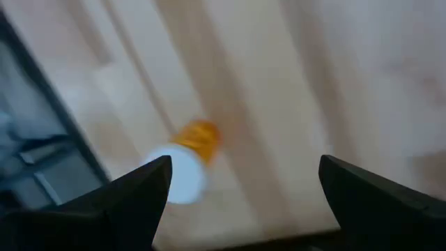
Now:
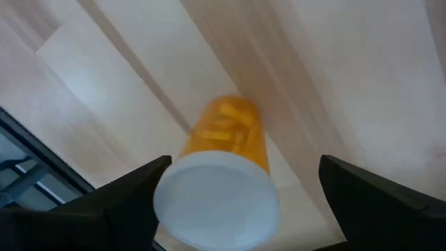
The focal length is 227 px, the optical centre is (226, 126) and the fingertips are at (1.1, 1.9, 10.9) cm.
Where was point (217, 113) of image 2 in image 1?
[192, 130]
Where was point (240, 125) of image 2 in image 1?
[204, 140]
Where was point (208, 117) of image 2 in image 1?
[187, 131]
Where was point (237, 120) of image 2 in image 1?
[202, 136]
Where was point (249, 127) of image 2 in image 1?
[209, 142]
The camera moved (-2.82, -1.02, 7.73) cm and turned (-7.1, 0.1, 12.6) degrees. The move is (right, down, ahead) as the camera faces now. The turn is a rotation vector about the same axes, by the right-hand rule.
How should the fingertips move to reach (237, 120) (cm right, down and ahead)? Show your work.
Match in image 1: (202, 136)
Lens distortion: small
Corrected for the turn = (202, 136) rotated by (7.1, -0.1, -12.6) degrees = (201, 113)
Shift in x = 201 - 237 = -36 px
Pixels from centre = 201 - 226 = -25 px
Depth = (focal length · move right - pixels from centre · move ahead) / shift = (227 · (-2.82) - (-25) · 7.73) / (-36) = (-640.14 - (-193.25)) / (-36) = -446.89 / (-36) = 12.4 cm
Right of the camera = (x - centre x) · depth / focal length = (237 - 226) · 12.4 / 227 = 0.6 cm
Down from the camera = (y - centre y) · depth / focal length = (120 - 126) · 12.4 / 227 = -0.3 cm
Offset = (right, down, depth) - fingertips = (0.6, -0.3, 12.4) - (1.1, 1.9, 10.9) = (-0.5, -2.2, 1.5) cm
Between the fingers? no
